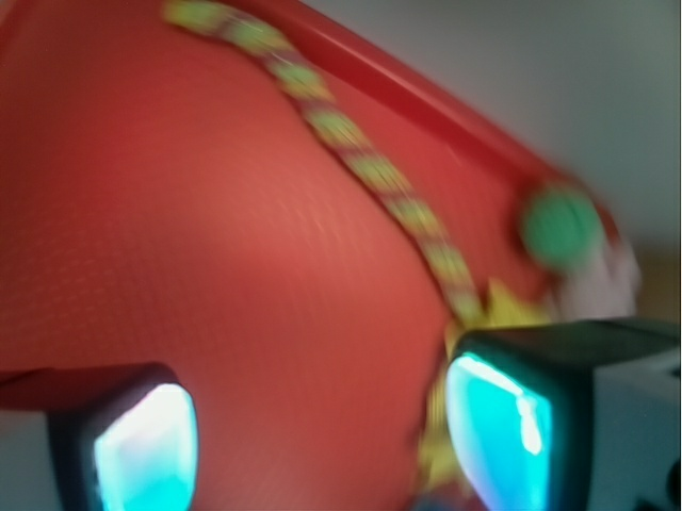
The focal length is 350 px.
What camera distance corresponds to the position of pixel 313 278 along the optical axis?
19.2cm

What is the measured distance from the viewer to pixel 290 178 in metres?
0.187

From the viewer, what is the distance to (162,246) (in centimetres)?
18.4

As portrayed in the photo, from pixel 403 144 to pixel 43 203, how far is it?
7.75 inches

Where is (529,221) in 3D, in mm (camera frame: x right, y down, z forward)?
(112, -21, 188)

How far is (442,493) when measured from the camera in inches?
8.00

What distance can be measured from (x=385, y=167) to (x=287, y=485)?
0.189m

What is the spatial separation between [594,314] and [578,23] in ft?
0.579

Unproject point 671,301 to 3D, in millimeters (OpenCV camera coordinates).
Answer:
(194, 23, 175)

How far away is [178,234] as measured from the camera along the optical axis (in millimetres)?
185

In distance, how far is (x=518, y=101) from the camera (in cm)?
19.4

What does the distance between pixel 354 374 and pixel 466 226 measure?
0.105 meters

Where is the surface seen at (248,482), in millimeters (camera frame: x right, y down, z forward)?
(-44, 129, 198)

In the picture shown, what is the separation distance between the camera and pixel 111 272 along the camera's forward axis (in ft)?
0.599

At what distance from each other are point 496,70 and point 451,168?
2.45 inches

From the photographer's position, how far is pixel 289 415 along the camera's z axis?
0.197m

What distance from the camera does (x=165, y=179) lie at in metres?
0.182

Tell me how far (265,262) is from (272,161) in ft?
0.177
